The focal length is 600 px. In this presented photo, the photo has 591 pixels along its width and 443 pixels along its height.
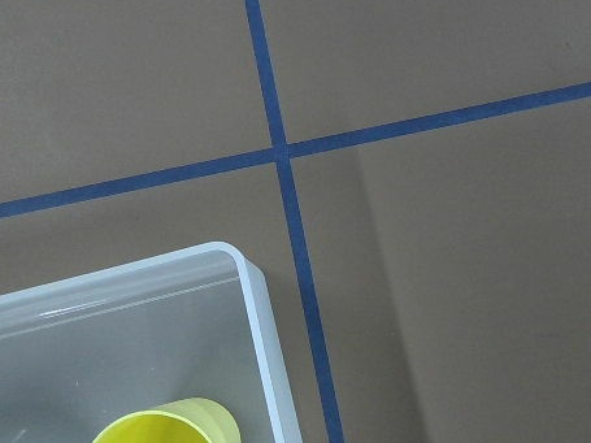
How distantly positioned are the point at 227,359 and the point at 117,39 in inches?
9.15

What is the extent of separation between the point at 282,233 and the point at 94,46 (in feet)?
0.612

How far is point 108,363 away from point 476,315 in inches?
9.56

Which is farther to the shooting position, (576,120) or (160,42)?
(160,42)

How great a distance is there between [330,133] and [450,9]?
118 millimetres

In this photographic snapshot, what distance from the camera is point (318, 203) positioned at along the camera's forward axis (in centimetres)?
40.4

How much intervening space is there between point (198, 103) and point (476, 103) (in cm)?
18.9

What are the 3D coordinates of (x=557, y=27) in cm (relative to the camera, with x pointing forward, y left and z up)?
(39.4, -17.7, 13.1)

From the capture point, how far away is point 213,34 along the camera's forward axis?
16.58 inches

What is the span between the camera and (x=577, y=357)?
0.376 metres

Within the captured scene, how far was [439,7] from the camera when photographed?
1.326 ft

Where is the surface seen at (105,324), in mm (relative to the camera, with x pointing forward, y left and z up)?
(413, 125, -68)

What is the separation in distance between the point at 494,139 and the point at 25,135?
0.320 m

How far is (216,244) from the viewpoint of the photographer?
30.5 centimetres

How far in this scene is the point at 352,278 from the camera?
0.397 m

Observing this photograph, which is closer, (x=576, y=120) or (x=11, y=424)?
(x=576, y=120)

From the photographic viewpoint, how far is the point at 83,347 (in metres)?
0.414

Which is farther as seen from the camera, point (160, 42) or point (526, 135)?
point (160, 42)

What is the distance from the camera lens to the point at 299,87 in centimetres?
41.1

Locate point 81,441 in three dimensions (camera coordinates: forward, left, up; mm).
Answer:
(410, 139, -143)

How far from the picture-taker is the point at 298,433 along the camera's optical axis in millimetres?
378
